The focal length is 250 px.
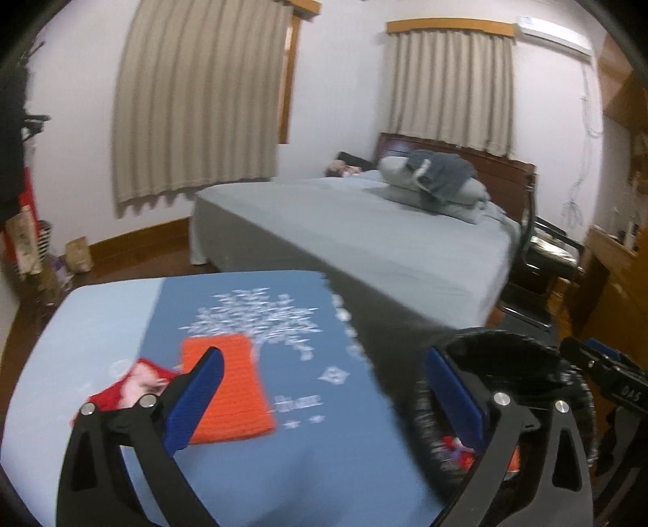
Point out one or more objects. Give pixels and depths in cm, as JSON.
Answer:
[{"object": "bin", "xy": [505, 353], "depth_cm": 34.4}, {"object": "blue cloth", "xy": [283, 478], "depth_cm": 17.1}, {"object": "printed tree", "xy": [260, 316], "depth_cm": 37.4}, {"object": "red-and-white scrap", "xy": [130, 386], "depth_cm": 18.7}]

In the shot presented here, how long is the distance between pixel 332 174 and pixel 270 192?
5.391ft

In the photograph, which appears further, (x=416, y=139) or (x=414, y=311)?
(x=416, y=139)

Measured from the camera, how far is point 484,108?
62.19 inches

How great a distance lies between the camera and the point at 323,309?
1.354ft

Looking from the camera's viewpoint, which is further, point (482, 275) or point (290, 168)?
point (290, 168)

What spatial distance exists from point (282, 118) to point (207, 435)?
2.633m

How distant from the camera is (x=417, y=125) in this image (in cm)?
213.6

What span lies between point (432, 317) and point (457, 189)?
1097mm

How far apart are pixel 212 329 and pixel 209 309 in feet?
0.168

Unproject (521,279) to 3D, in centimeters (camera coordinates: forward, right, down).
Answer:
(156.5, 162.3, 2.8)

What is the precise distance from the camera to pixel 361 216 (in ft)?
3.712

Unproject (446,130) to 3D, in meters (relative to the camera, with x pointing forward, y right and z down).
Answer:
(1.941, 1.222, -1.454)

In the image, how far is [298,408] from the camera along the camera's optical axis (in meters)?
0.244

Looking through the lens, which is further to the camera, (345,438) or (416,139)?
(416,139)

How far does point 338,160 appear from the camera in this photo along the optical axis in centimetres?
277.8

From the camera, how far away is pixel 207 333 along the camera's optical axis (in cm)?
32.6

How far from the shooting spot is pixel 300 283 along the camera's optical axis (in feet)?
1.556
